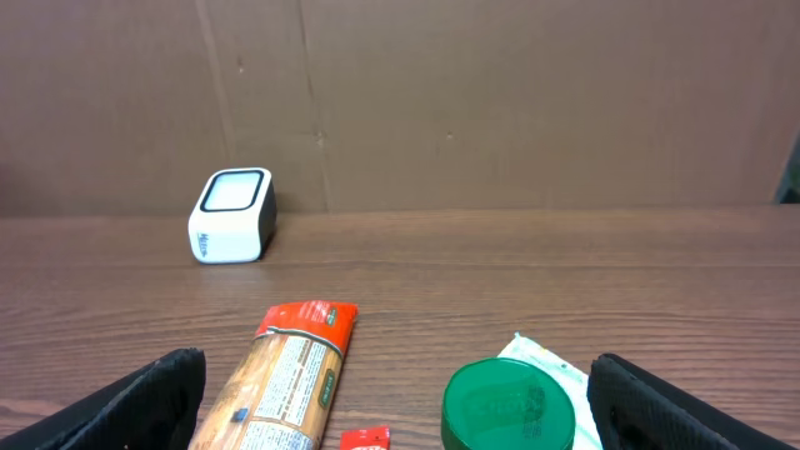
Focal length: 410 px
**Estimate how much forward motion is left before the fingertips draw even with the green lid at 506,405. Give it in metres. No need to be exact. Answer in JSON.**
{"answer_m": 0.07}

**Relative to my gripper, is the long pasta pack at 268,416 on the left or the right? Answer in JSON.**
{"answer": "left"}

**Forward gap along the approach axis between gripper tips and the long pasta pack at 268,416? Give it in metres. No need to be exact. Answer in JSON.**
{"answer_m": 0.11}

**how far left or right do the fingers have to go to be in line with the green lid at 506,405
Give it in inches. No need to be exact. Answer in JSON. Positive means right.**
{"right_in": 2}

